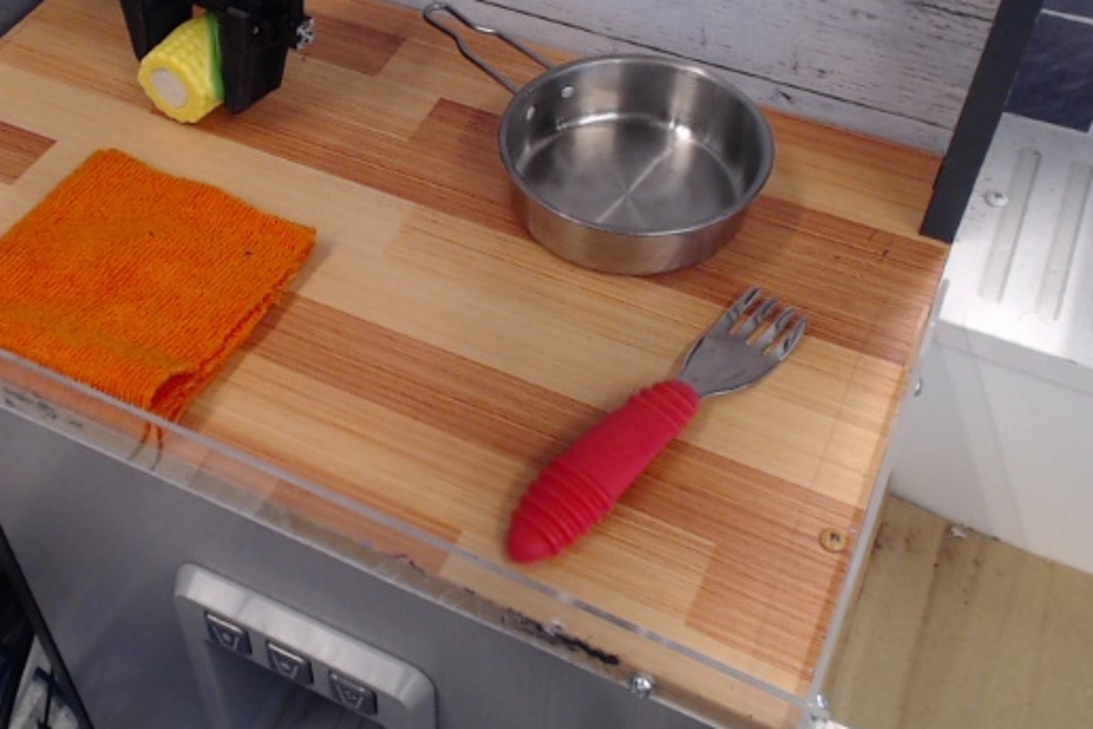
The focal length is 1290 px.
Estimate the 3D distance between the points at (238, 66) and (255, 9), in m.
0.026
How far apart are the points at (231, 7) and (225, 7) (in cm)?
1.5
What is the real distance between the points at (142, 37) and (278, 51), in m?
0.057
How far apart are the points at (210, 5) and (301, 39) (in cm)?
4.2
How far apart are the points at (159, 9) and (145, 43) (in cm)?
1.5
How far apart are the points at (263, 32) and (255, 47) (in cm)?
0.6
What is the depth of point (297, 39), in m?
0.481
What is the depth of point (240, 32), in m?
0.481
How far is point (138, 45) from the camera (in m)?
0.526
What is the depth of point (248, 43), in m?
0.482
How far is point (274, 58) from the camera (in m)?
0.514
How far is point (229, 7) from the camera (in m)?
0.484
